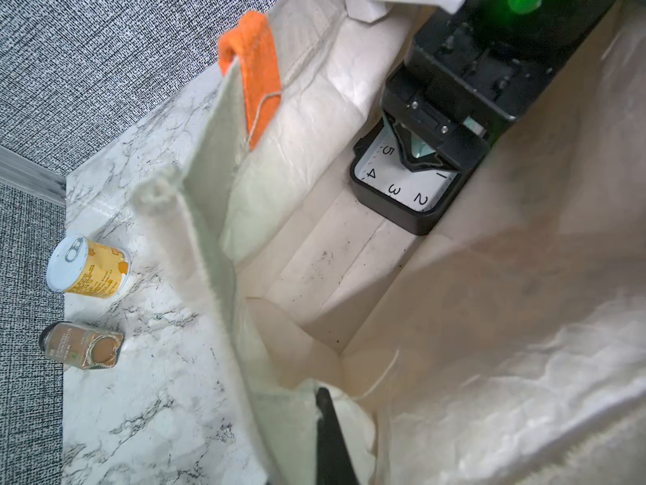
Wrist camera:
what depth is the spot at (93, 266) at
Roughly 33.7 centimetres
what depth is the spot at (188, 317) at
Roughly 32.8 centimetres
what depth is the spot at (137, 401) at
Roughly 31.5 centimetres
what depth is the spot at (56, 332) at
Roughly 32.8 centimetres
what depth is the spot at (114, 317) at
Roughly 36.5 centimetres
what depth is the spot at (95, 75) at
Roughly 45.0 centimetres
